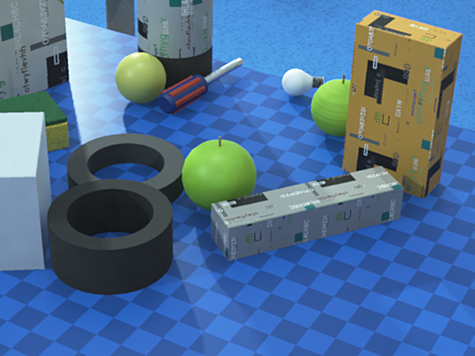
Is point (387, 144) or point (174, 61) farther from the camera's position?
point (174, 61)

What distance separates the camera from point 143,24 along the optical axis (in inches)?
46.60

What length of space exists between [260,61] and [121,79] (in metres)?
1.918

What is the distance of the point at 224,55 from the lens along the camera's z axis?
10.076ft

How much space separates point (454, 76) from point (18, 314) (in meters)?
0.456

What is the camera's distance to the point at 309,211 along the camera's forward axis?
0.946 m

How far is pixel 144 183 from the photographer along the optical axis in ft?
3.271

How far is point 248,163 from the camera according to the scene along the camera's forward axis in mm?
977

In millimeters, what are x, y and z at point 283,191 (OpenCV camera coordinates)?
(42, 13, 967)

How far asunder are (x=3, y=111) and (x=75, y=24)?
30.3cm

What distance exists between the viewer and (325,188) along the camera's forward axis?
97.3cm

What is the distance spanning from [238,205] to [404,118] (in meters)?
0.186

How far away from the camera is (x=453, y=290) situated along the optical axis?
910mm

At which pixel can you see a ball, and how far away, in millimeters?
(140, 78), 1142 millimeters

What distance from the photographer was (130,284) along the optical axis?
35.12 inches

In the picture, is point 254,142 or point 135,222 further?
point 254,142

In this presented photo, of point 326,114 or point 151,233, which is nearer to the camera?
point 151,233

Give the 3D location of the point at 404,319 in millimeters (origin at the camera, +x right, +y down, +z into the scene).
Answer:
(140, 119, 876)
